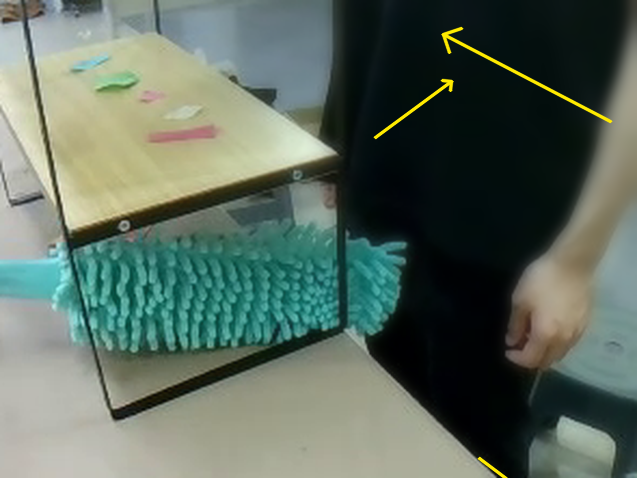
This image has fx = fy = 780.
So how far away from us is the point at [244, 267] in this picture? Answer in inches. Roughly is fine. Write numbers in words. twenty-four inches
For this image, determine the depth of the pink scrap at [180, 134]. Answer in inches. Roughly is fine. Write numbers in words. twenty-four inches
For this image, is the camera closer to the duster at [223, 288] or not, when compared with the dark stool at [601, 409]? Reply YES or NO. YES
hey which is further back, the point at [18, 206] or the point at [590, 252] the point at [18, 206]
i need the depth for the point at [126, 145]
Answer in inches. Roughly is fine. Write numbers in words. twenty-three inches
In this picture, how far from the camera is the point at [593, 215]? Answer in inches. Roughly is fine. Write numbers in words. twenty-four inches
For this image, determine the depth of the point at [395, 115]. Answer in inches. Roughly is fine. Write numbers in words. thirty inches
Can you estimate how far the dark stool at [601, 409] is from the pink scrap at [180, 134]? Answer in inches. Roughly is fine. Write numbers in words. thirty-seven inches
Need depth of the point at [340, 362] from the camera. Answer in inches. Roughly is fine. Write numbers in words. twenty-four inches
